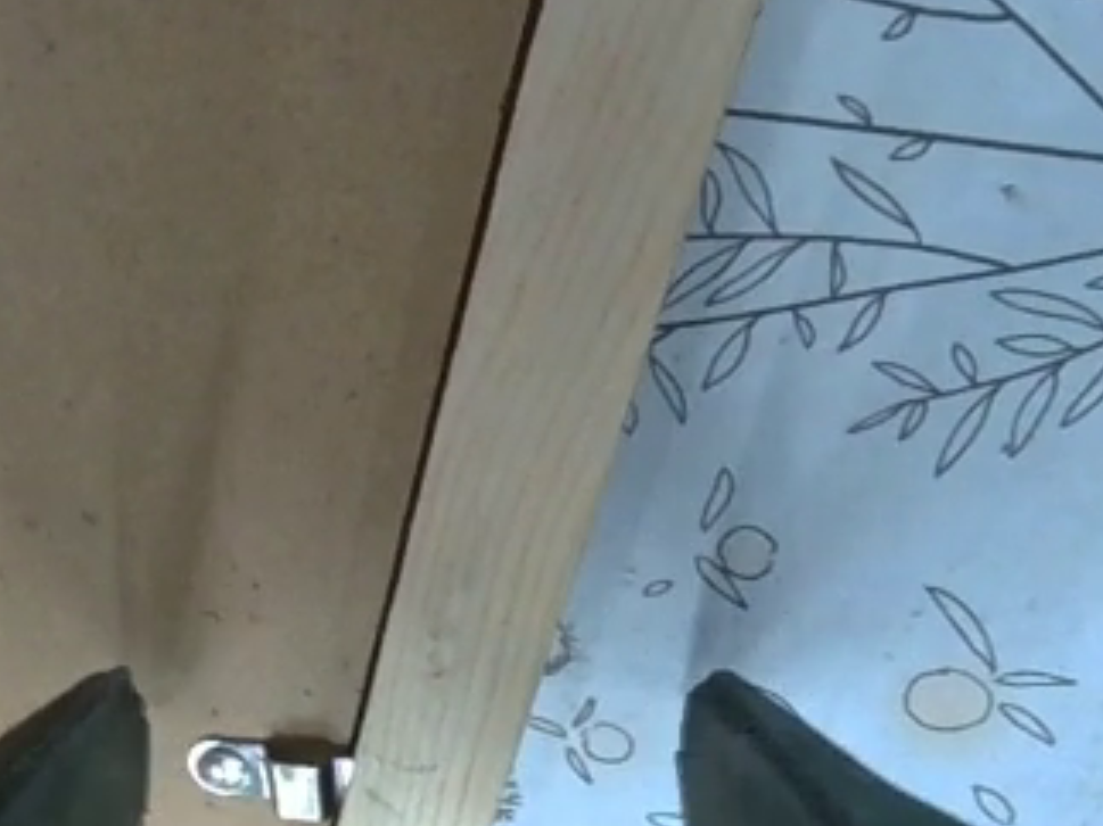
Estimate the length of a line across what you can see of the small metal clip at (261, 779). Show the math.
Physical size ~ 1.8 cm
Endpoints: (188, 770), (344, 790)
Size in the image = sqrt((344 - 188)**2 + (790 - 770)**2) = 157 px
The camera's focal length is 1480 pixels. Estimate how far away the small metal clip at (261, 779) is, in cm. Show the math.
Depth = focal length * physical size / size in the image = 1480 * 1.8 / 157 = 17.0 cm
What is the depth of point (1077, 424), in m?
0.133
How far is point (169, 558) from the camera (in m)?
0.151
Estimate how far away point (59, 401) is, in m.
0.144
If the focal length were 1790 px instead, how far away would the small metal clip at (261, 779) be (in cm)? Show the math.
Depth = focal length * physical size / size in the image = 1790 * 1.8 / 157 = 20.5 cm
